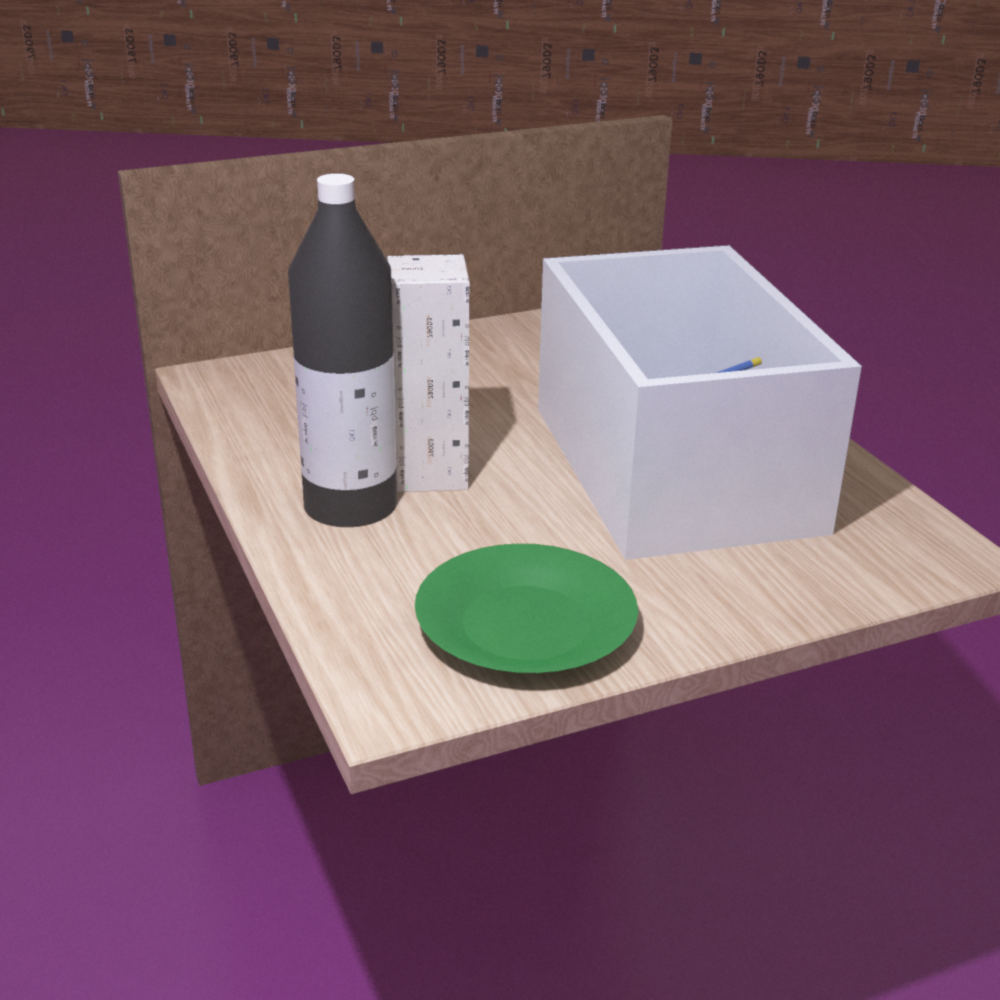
- What is the distance between the camera and the plate at column 526, row 608 (metres)? A rough figure will do. Tell me briefly.
- Around 1.1 m.
- How far off is the box at column 431, row 371 from the bottle at column 343, row 364 (metres)? A rough figure will do. Tell me briefly.
- Around 0.1 m, point to point.
- Give the depth of pixel column 516, row 578 relative to the camera. Report lengths in metres. A rough figure will do. Tell me briefly.
- Depth: 1.2 m.
- What is the distance between the camera and the box at column 431, row 371 (metres)? A rough figure will do. Tell me briefly.
- 1.2 m from the camera.
- For the log: distance between pixel column 543, row 417 and pixel column 516, row 578 (metres)? A rough figure will do. Tell me briefly.
- Roughly 0.3 m in a straight line.
- Distance of the plate at column 526, row 608 relative to pixel column 746, row 968 (metres)? A rough figure will do. Tell me briefly.
- 0.7 m or so.
